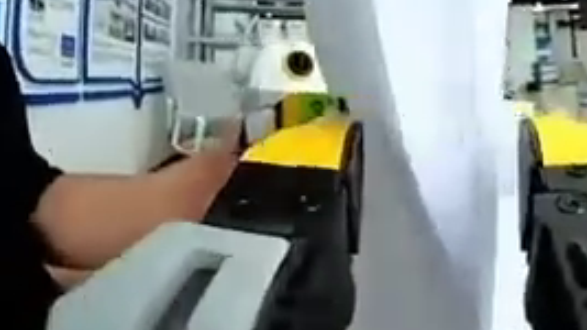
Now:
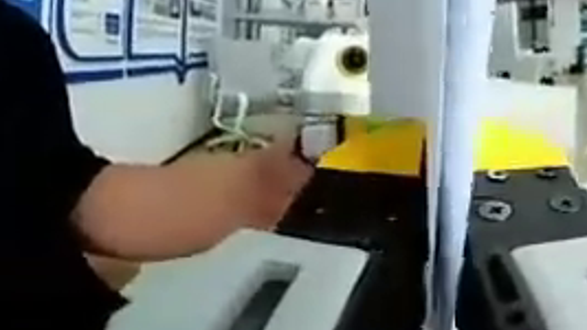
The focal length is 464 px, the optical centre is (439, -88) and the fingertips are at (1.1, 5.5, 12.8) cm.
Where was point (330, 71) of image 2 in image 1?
[277, 73]
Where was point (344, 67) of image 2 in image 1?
[290, 70]
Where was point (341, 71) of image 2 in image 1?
[288, 74]
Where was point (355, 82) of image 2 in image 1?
[302, 84]
